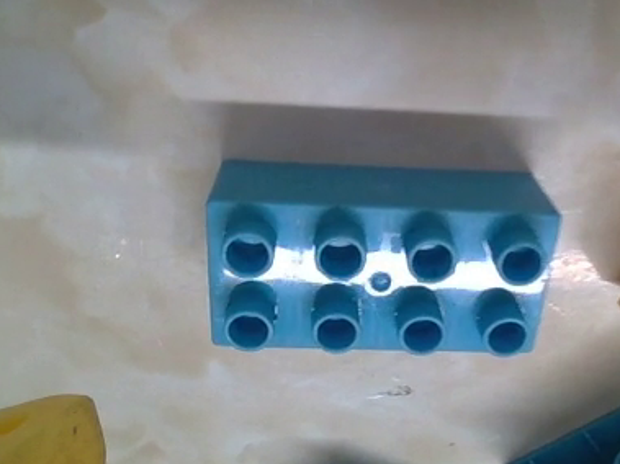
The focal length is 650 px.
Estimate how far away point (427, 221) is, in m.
0.12
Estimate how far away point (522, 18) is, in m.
0.12
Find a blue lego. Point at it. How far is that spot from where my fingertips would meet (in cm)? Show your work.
Where the fingertips would meet: pixel (372, 432), depth ≈ 9.4 cm
Blue lego: pixel (336, 258), depth ≈ 11.8 cm
Ahead = object depth − fingertip depth = 11.8 − 9.4 = 2.4 cm
Right of the fingertips ≈ -0.6 cm
Down from the fingertips ≈ -2.3 cm
Straight-line distance = √(ahead² + right² + down²) = √(2.4² + (-0.6)² + (-2.3)²) = 3.4 cm
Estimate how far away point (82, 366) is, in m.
0.15
